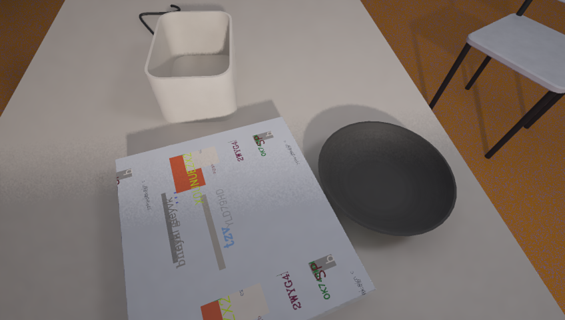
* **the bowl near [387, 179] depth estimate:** 42.3 centimetres
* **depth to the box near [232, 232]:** 32.6 centimetres
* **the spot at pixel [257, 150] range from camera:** 39.6 centimetres
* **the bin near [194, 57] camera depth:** 57.7 centimetres
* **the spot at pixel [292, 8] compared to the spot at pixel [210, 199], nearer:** the spot at pixel [210, 199]
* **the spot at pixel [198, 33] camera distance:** 54.3 centimetres
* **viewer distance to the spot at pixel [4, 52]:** 183.1 centimetres
